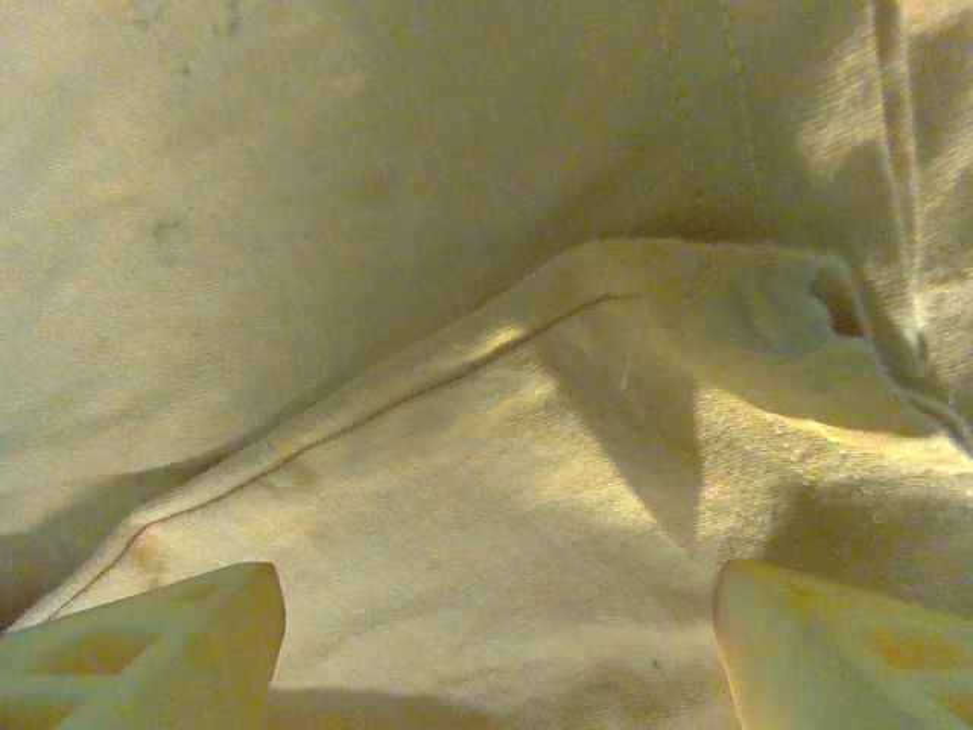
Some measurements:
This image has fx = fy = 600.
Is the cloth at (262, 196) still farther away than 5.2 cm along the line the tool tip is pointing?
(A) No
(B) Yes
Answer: (A) No
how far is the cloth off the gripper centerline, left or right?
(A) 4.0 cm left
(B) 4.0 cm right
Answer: (A) 4.0 cm left
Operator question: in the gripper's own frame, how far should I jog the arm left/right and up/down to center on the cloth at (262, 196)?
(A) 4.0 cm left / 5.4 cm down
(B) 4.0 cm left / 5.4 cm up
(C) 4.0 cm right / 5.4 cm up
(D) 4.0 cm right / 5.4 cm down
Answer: (B) 4.0 cm left / 5.4 cm up
